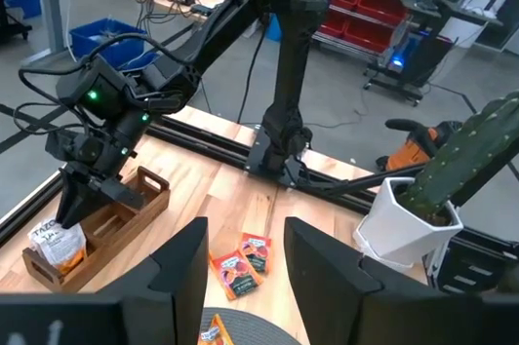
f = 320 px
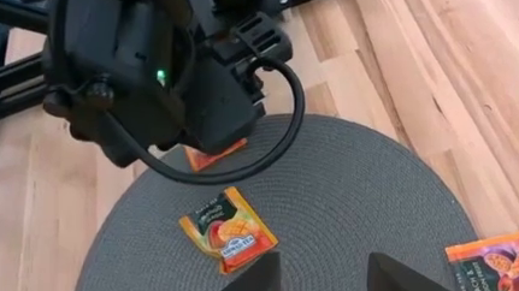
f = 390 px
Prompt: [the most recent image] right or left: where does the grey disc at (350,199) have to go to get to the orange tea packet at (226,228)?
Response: left

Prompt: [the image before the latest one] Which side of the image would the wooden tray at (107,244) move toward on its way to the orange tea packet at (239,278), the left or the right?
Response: right

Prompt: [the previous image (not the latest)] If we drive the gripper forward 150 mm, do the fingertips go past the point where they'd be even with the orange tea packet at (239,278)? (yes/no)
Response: no

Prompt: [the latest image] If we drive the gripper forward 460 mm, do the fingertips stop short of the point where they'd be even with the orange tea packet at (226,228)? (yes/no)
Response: no

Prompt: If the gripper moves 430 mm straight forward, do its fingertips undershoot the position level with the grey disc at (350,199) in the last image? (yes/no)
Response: no

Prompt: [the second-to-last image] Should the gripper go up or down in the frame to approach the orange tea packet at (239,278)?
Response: down

